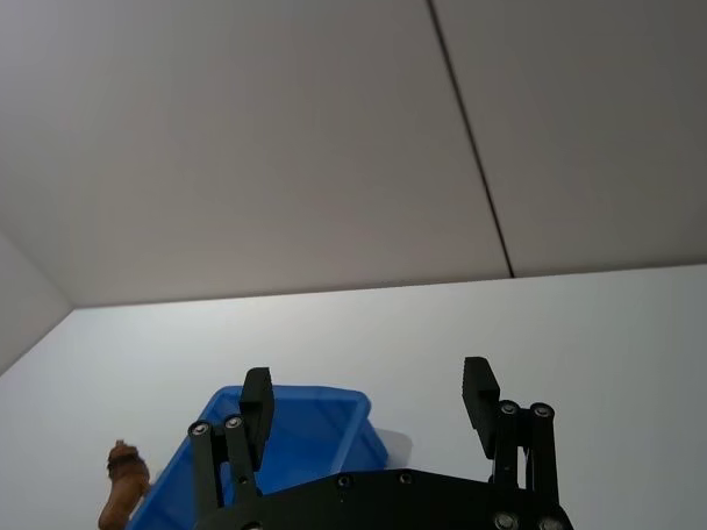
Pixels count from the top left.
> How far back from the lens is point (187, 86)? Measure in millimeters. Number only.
540
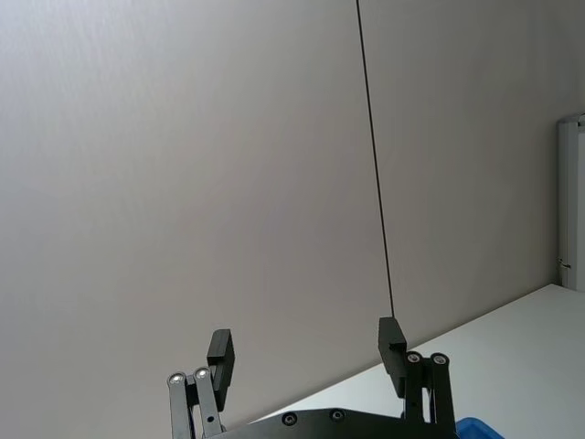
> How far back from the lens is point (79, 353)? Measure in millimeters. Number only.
456
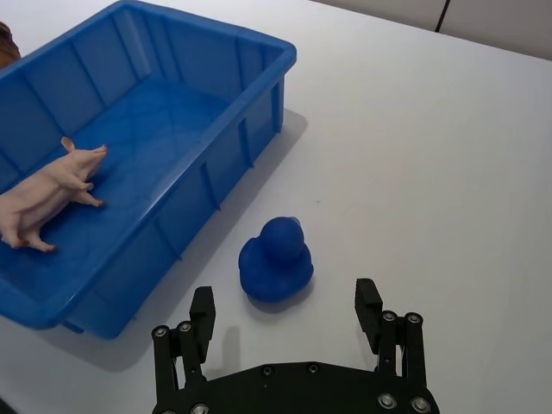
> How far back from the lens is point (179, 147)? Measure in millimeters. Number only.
294
